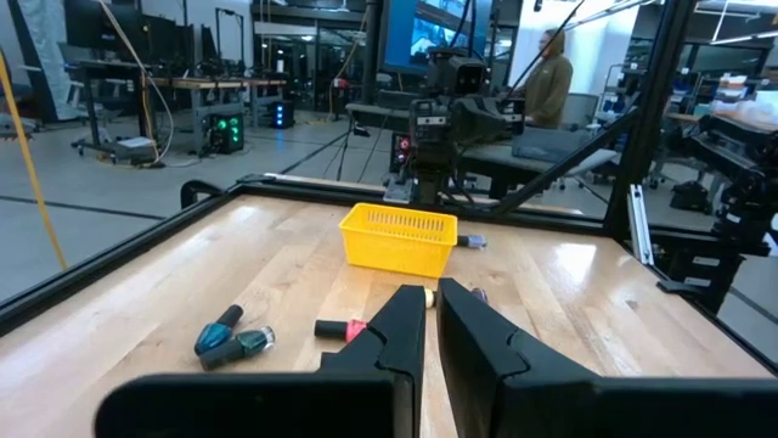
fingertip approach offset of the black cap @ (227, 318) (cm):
22.2
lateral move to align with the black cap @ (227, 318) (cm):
16.7 to the left
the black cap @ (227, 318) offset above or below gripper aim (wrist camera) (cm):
15.6 down
